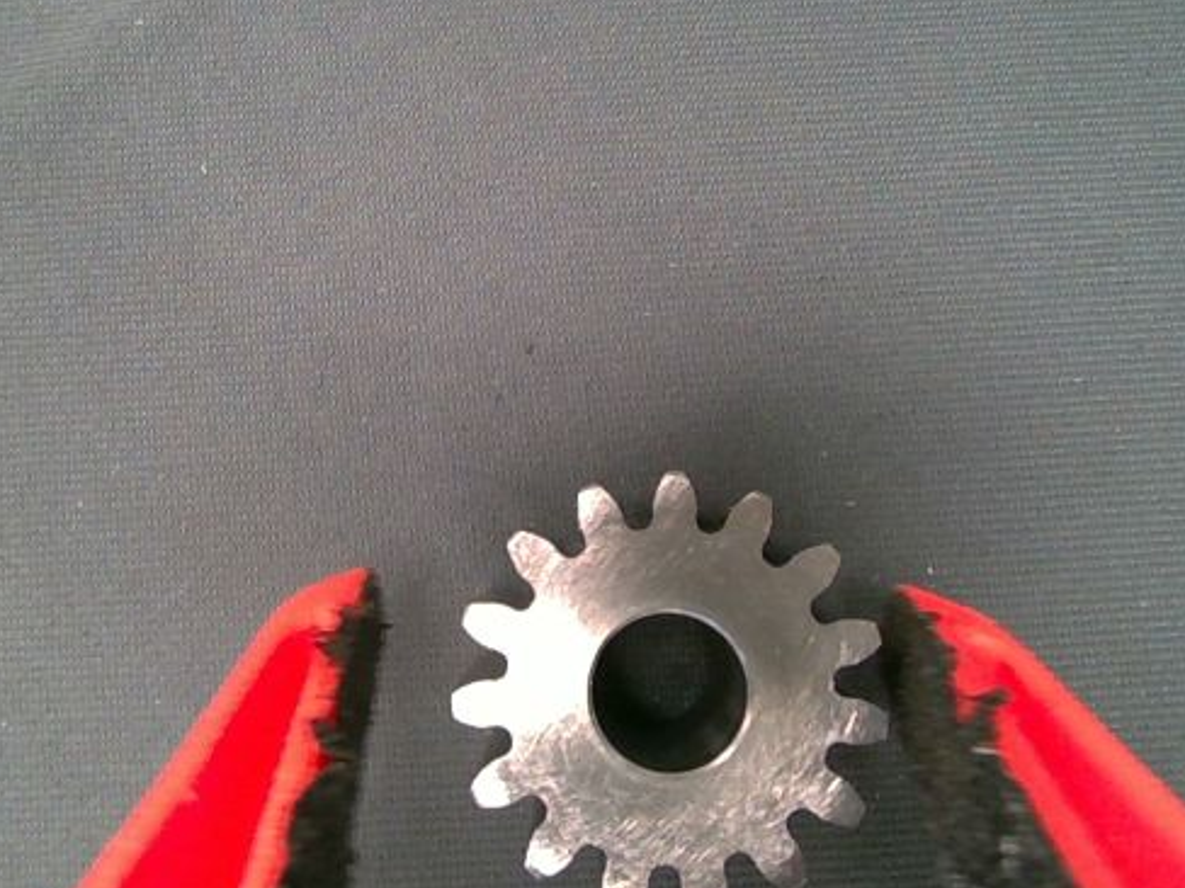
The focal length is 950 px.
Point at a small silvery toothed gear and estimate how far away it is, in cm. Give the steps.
Pixel: (688, 784)
Edges: (463, 686), (880, 708)
Apparent span = √((880 − 463)² + (708 − 686)²) = 418 px
Physical span ≈ 3.9 cm
Depth = focal length × physical span ÷ apparent span = 950 × 3.9 ÷ 418 = 8.9 cm
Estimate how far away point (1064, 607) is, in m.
0.114
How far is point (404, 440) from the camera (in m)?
0.119
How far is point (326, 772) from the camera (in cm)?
6.9
